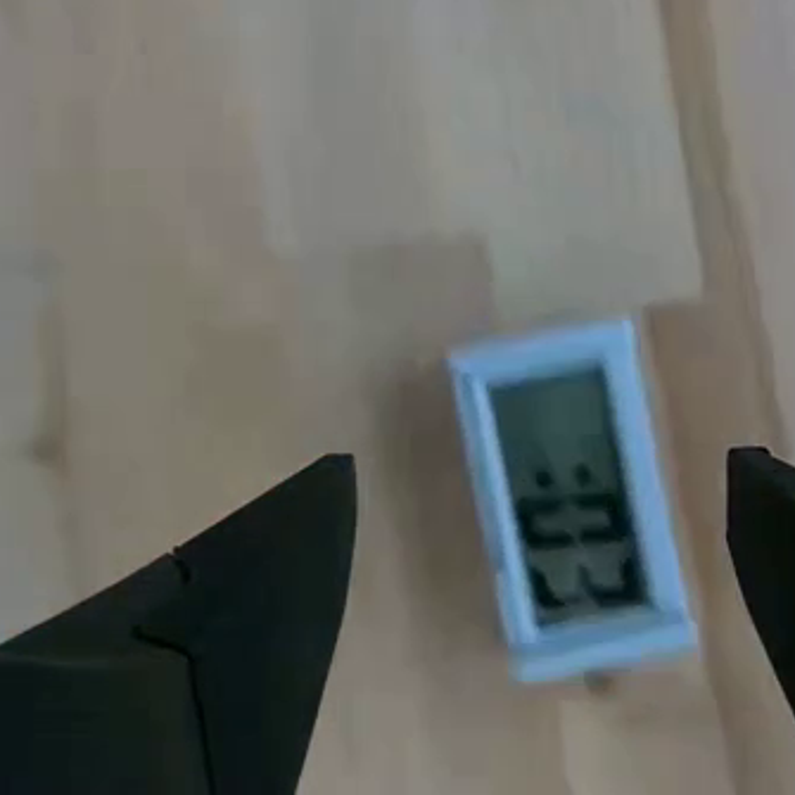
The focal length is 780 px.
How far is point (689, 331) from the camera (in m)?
0.170
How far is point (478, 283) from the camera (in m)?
0.172
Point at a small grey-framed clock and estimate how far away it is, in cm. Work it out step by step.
Position in the image: (549, 388)
Edge pixels: (538, 334), (607, 671)
Span in the image = √((607 − 538)² + (671 − 334)²) = 344 px
Real span ≈ 6.5 cm
Distance = focal length × real span / span in the image = 780 × 6.5 / 344 = 14.7 cm
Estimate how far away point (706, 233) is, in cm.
17.2
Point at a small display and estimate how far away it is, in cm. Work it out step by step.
Position in the image: (561, 452)
Edge pixels: (546, 380), (593, 612)
Span in the image = √((593 − 546)² + (612 − 380)²) = 237 px
Real span ≈ 4.6 cm
Distance = focal length × real span / span in the image = 780 × 4.6 / 237 = 15.1 cm
